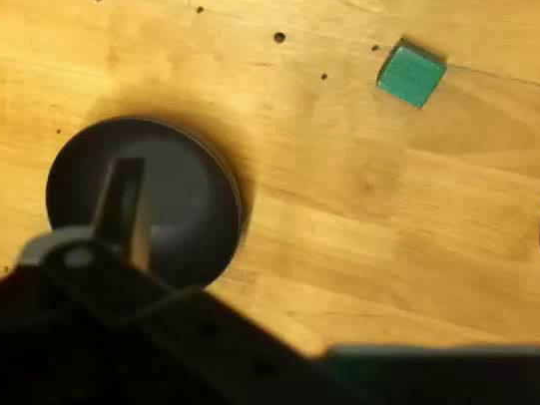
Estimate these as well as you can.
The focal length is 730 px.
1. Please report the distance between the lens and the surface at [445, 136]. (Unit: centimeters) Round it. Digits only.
60
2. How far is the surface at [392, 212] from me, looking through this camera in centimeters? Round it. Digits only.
63
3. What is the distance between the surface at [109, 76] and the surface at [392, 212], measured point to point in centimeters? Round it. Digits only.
27
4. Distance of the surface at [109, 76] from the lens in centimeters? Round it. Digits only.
63
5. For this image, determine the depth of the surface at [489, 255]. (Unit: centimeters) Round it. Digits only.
63
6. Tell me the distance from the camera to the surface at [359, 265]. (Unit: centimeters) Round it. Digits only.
66
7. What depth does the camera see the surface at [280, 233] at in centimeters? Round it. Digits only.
66
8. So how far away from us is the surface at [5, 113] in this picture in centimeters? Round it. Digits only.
66
